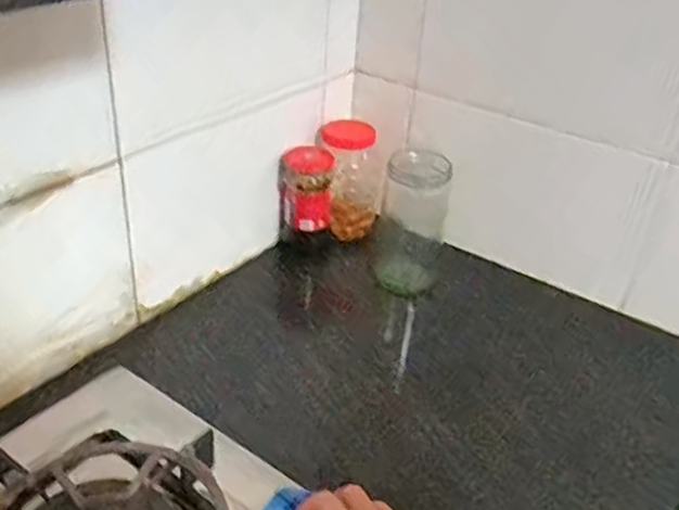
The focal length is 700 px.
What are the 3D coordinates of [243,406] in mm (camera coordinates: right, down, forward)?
(-125, 197, 911)

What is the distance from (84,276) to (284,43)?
39.8 cm

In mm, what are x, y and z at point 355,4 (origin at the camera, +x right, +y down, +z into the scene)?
(21, -334, 935)

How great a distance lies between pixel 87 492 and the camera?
1.732 feet

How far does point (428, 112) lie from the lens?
1000 millimetres

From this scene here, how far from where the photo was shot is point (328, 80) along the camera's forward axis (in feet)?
3.13

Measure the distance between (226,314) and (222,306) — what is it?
0.01m

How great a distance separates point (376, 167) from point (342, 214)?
7.9 cm

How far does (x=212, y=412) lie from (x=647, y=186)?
0.61 metres

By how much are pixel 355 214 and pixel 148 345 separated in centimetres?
32.4

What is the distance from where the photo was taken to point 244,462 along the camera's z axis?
62.2 cm

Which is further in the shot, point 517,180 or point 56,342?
point 517,180

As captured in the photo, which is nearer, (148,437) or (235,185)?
(148,437)

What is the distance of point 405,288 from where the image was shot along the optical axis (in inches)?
34.94

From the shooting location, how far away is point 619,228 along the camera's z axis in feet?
2.97

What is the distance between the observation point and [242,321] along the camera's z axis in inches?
36.34

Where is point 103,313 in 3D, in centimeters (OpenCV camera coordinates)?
(-25.3, 6.2, 74.9)

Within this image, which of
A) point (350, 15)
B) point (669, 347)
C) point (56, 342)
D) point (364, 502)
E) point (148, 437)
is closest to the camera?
point (364, 502)

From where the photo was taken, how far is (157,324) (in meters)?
0.86

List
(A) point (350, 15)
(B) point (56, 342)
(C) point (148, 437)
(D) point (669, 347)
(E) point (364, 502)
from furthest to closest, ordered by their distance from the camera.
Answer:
(A) point (350, 15) → (D) point (669, 347) → (B) point (56, 342) → (C) point (148, 437) → (E) point (364, 502)

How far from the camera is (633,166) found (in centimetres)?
81.3

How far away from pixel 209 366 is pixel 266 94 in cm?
36.7
